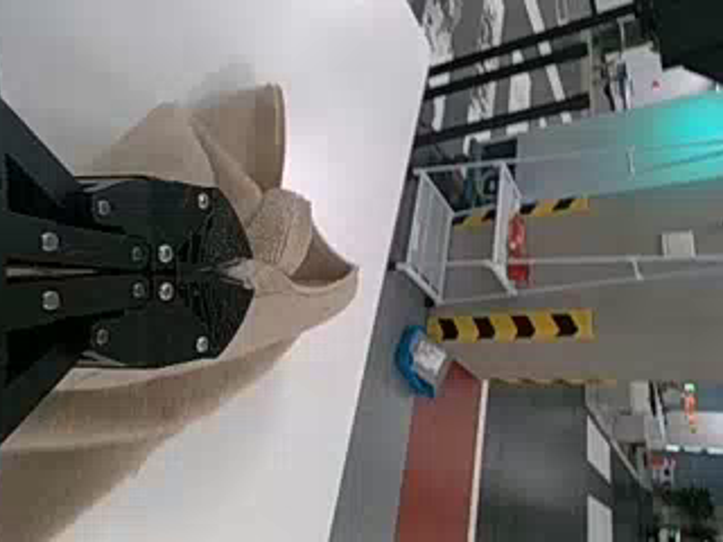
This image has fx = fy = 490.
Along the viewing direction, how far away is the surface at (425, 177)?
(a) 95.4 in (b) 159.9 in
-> (a) 95.4 in
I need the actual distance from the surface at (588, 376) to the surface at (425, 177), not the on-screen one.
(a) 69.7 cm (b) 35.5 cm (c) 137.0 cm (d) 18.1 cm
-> (c) 137.0 cm
